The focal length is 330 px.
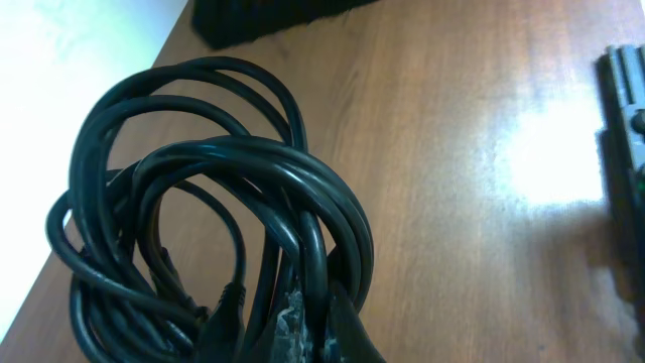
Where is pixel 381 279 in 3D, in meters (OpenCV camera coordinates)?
(0.066, 0.110, 0.369)

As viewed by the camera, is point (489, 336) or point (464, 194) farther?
point (464, 194)

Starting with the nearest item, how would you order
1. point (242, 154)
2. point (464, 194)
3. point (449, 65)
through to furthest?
point (242, 154)
point (464, 194)
point (449, 65)

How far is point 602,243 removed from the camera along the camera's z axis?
1.100ft

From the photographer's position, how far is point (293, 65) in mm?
556

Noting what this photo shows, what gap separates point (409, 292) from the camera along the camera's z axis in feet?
1.17

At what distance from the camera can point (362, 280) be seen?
115mm

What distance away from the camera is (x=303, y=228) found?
0.335ft

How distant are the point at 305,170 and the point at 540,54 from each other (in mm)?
500

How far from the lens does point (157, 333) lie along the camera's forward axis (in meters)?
0.13

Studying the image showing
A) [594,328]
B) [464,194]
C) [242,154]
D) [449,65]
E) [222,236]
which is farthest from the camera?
[449,65]

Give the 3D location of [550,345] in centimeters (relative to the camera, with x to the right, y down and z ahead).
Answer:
(21.6, 15.4, 30.7)

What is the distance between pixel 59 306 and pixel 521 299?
1.908ft

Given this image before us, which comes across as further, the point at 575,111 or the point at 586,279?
the point at 575,111

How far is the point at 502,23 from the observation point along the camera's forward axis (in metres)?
0.49

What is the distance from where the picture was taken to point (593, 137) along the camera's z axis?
38.6cm

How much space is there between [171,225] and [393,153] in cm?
32.7

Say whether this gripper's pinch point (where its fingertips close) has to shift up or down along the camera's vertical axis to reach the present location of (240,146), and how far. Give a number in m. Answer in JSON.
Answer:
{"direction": "up", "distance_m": 0.045}

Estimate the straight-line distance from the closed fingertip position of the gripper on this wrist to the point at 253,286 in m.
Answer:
0.33

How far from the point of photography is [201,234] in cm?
44.9

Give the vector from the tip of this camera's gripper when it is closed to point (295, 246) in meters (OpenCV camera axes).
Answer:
(-0.008, -0.014, 0.008)

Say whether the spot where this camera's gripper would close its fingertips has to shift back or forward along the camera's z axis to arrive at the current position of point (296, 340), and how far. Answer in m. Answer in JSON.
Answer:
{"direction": "back", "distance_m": 0.033}

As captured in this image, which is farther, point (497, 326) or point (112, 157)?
point (112, 157)

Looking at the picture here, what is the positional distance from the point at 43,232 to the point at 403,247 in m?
0.52

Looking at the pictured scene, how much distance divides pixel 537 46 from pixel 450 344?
0.42m

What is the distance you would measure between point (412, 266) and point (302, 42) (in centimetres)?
42.2

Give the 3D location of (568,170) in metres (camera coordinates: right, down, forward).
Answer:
(0.284, -0.013, 0.375)
